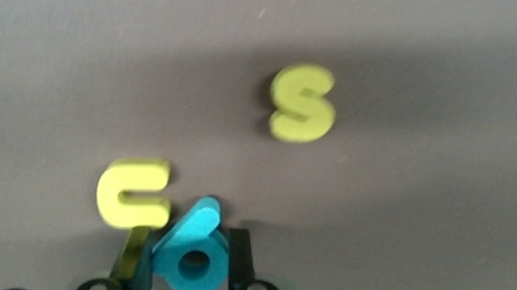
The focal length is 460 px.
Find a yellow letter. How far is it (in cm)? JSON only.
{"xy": [122, 208], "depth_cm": 15.6}
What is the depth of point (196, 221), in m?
0.15
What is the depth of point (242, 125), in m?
0.16
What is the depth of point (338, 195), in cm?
16.3
